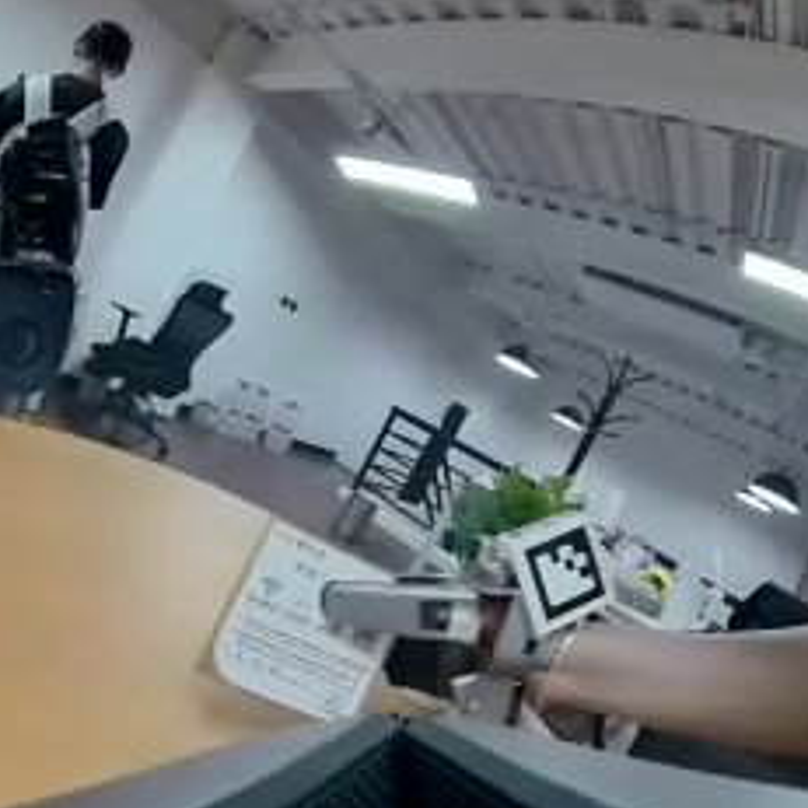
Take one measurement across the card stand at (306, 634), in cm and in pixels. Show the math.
Physical size ~ 11.7 cm
Edges: (273, 702), (346, 554)
Apparent size = sqrt((346 - 273)**2 + (702 - 554)**2) = 165 px
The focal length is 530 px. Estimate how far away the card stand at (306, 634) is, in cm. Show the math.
Distance from the camera = focal length * physical size / apparent size = 530 * 11.7 / 165 = 37.6 cm
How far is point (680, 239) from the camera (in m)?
3.50
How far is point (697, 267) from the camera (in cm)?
349.5
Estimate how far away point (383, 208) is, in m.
5.25
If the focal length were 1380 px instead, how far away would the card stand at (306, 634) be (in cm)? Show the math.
Distance from the camera = focal length * physical size / apparent size = 1380 * 11.7 / 165 = 97.9 cm
